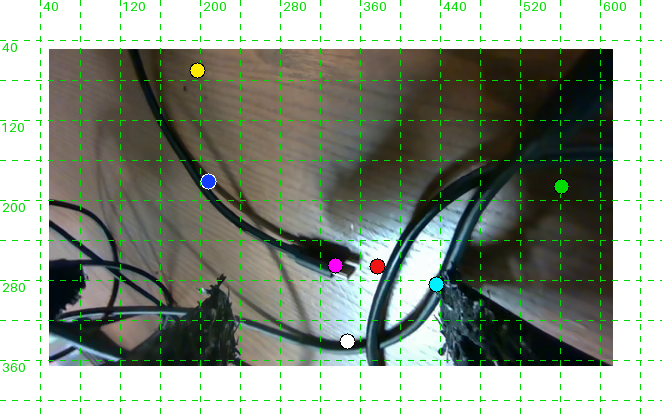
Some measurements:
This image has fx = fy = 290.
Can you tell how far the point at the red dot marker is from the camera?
That's 11.6 centimetres.
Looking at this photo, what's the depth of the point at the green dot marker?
It's about 7.5 centimetres away.
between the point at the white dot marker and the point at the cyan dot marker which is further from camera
The point at the white dot marker is the more distant one.
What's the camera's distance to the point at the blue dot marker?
Estimated at 15.1 centimetres.
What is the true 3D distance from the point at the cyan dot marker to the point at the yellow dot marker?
Looks like 13.5 centimetres.
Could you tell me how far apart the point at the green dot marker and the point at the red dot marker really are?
6.5 centimetres
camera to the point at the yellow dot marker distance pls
About 12.7 centimetres.
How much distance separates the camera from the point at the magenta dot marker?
Looks like 12.6 centimetres.
